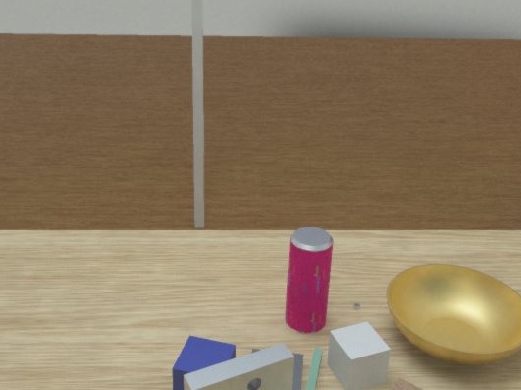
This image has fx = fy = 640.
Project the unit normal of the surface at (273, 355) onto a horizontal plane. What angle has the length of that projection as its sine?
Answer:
Around 0 deg
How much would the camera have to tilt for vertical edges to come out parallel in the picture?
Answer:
Around 28 deg
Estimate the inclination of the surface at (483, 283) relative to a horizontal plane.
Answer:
Around 69 deg
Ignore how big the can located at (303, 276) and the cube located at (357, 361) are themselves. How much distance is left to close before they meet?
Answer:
Around 52 millimeters
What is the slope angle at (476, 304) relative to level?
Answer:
Around 42 deg
